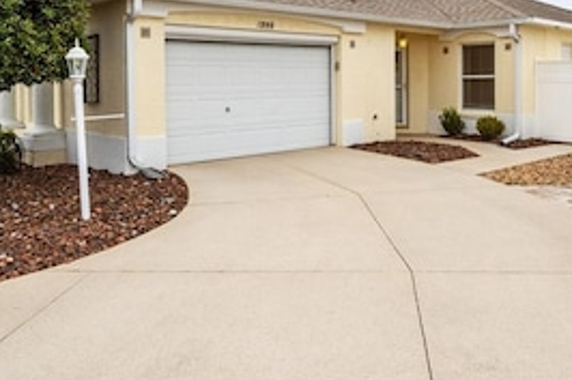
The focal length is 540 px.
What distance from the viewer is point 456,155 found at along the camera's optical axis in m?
10.4

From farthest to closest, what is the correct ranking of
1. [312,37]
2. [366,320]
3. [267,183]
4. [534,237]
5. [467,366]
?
1. [312,37]
2. [267,183]
3. [534,237]
4. [366,320]
5. [467,366]

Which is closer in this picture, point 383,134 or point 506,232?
point 506,232

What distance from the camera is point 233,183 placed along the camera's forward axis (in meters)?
8.09

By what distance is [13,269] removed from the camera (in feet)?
16.5

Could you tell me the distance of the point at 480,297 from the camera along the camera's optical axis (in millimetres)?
4112

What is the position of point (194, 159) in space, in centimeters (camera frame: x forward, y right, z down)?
(973, -156, -60)

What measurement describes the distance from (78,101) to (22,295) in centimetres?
239

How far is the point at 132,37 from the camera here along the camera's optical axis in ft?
27.2

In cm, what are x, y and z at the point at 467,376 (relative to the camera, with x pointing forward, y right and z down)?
(309, 99, 97)

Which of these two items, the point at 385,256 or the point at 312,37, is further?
the point at 312,37

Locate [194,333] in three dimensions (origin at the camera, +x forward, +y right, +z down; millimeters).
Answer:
(3724, -558, 869)

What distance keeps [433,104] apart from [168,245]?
10.2 meters

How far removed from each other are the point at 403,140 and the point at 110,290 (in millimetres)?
9199

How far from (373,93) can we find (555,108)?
4.38 metres

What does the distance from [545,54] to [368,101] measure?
4.80 m

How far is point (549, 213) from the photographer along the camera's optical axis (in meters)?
6.26

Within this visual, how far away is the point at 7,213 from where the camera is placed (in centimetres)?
639

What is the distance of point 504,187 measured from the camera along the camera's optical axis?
24.9 ft

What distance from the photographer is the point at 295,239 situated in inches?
219

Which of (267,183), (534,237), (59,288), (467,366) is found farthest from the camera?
(267,183)

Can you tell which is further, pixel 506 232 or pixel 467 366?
pixel 506 232

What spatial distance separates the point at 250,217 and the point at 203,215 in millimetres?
571
